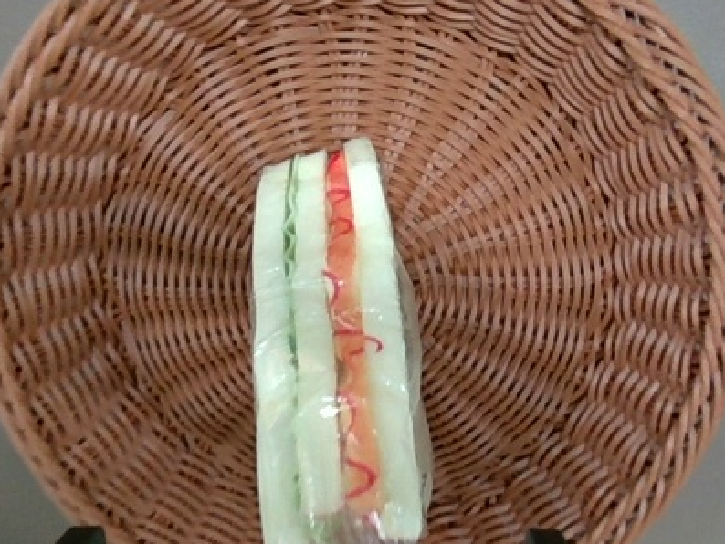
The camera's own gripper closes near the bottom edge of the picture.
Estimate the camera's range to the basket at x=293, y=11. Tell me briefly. Looks like 11.0 in.
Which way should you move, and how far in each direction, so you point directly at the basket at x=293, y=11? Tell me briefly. 0.7 in to the left and 5.9 in up.
